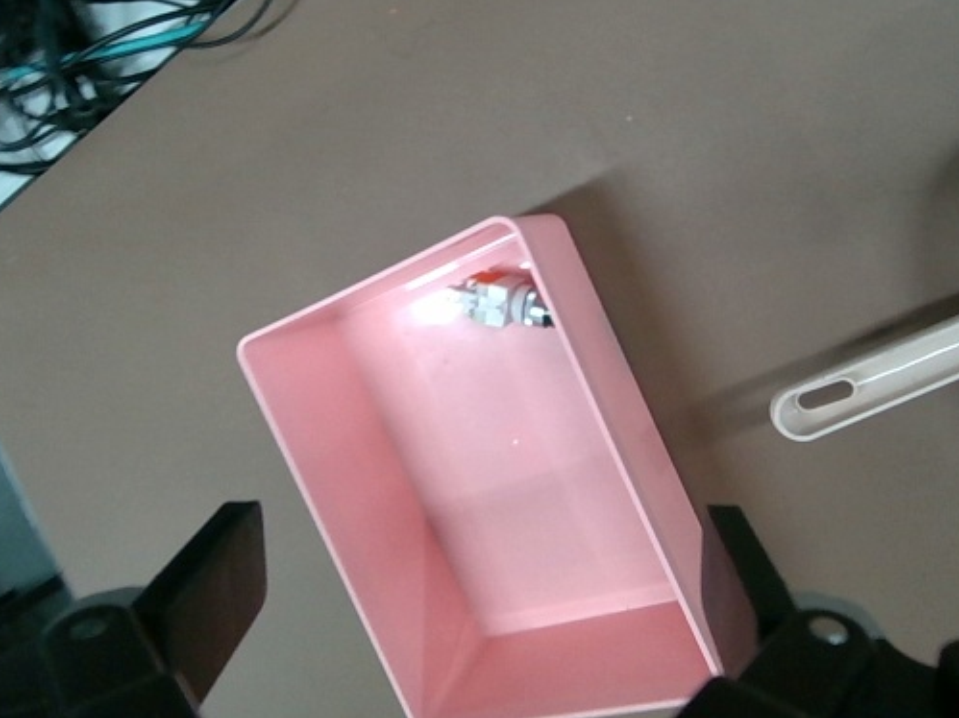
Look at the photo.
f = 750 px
**Question:** State whether the bin near [343, 471] appears left or right of the gripper.
**Answer:** left

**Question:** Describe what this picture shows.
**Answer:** A pink open box with a small shiny metal part inside sits on a brownish-grey surface between two black gripper fingers, with a pale slotted handle to the right and a tangle of cables at the top left.

**Question:** Along the tool's pointing axis, how far past the tip is the bin near [343, 471]?
**Answer:** 38.7 centimeters

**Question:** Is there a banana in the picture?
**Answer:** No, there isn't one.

**Question:** How much more forward travel do the fingers need to be level with the spot near [496, 302]?
**Answer:** 35.2 centimeters

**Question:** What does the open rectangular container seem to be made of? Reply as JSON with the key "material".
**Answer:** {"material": "plastic"}

